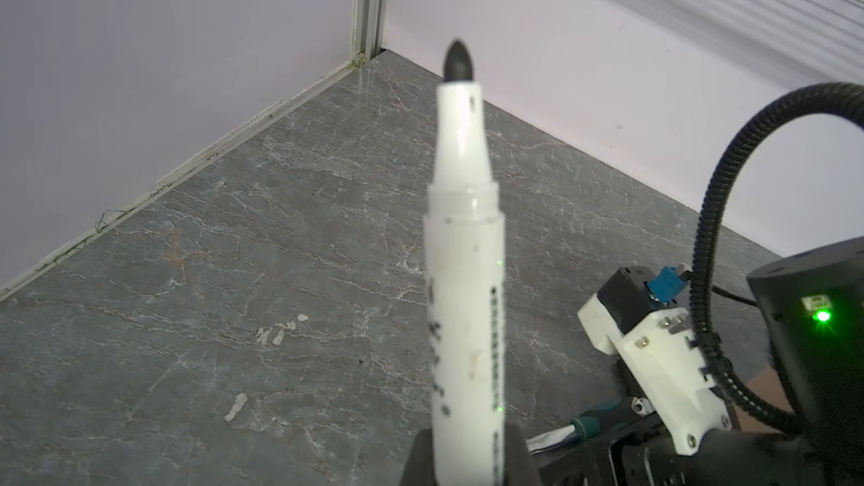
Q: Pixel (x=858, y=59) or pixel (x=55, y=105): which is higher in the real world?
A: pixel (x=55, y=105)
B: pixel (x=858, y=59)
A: B
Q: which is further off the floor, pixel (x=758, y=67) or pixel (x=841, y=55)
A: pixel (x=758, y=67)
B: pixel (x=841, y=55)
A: B
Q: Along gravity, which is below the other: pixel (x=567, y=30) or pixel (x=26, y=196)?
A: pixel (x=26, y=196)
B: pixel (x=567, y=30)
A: A
